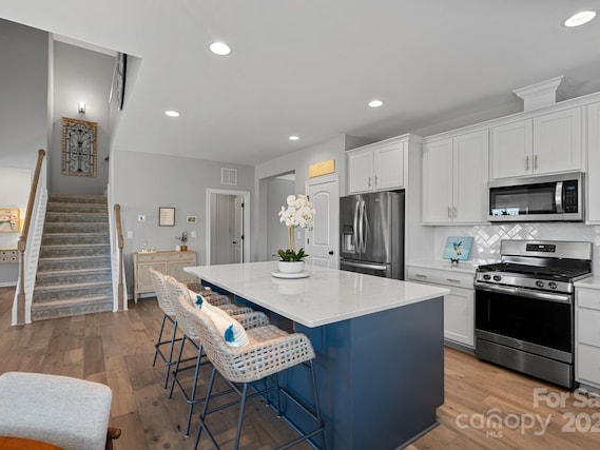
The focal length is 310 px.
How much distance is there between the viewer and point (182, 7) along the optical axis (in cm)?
191

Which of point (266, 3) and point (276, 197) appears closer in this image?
point (266, 3)

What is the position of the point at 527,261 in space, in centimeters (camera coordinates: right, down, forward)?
(229, 37, 312)

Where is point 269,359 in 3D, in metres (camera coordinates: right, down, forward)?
(-0.14, 0.65, 1.51)

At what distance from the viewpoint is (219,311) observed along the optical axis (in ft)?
5.72

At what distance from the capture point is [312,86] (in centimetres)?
296

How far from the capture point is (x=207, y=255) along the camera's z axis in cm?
618

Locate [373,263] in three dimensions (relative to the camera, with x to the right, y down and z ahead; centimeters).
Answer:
(91, 48, 384)

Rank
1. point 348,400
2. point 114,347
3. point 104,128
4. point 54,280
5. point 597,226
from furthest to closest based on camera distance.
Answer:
point 104,128 → point 54,280 → point 114,347 → point 597,226 → point 348,400

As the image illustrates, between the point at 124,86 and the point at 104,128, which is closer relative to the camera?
the point at 124,86

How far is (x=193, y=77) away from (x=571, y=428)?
384 centimetres

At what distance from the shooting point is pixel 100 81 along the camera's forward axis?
24.6 ft

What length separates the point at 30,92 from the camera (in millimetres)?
6068

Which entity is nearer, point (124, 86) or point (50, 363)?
point (50, 363)

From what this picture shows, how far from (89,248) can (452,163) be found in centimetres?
587

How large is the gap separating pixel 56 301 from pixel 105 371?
2447 millimetres

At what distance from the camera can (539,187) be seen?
2.87m

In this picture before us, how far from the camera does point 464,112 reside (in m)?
3.61

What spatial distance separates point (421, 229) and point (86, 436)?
144 inches

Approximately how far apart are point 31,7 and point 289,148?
3614 mm

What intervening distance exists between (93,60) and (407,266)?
8392 millimetres

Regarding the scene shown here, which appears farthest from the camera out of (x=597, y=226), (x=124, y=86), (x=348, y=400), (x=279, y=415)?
(x=124, y=86)

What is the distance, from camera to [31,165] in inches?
235
